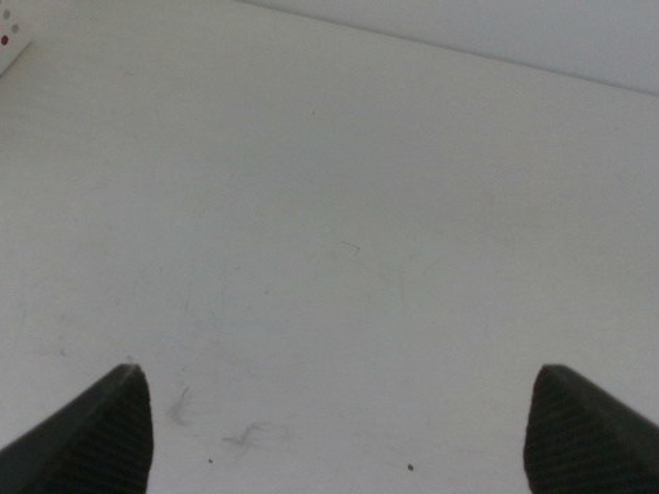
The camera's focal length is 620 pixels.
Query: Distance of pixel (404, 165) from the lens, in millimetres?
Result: 487 millimetres
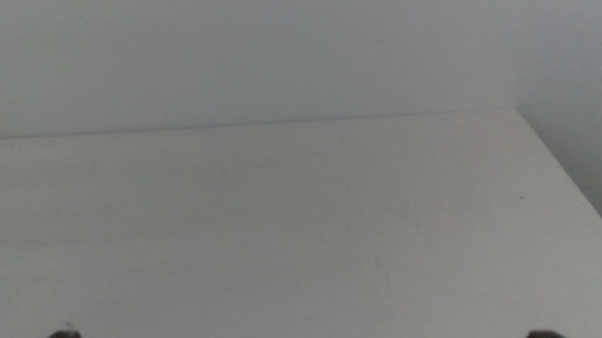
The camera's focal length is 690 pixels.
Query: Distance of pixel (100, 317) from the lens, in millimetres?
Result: 390 millimetres
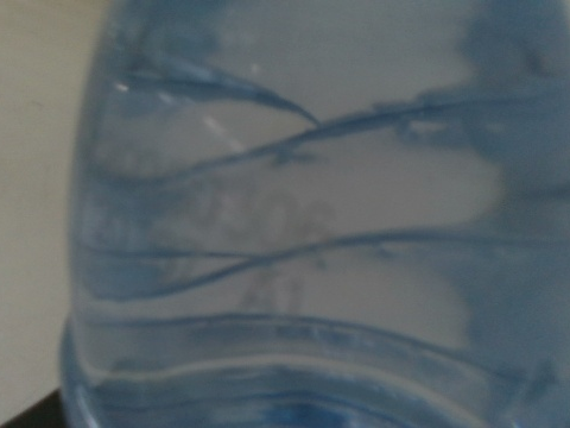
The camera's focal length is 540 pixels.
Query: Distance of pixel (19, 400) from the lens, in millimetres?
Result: 154 millimetres
